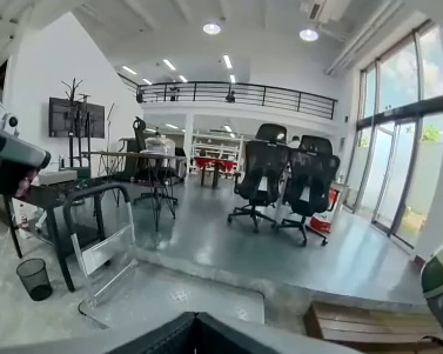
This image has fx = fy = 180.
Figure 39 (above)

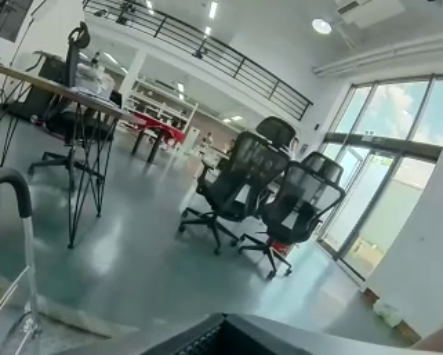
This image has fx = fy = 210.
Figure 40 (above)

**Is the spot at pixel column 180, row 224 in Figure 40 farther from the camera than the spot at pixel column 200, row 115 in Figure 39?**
no

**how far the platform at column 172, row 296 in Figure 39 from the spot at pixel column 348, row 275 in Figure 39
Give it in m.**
about 1.55 meters

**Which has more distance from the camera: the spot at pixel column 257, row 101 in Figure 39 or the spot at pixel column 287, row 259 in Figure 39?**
the spot at pixel column 257, row 101 in Figure 39

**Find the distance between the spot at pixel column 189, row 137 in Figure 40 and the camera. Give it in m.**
about 5.94 meters

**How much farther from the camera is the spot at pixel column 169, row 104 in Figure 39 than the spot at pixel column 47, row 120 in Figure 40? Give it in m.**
5.39 meters

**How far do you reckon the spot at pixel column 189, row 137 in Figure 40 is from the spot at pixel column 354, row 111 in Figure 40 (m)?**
about 4.54 meters

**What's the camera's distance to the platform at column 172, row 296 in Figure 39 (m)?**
about 0.92 meters

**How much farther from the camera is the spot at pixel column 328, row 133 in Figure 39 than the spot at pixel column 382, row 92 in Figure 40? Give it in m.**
1.71 meters

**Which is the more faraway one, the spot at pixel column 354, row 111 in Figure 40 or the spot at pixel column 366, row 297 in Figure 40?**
the spot at pixel column 354, row 111 in Figure 40

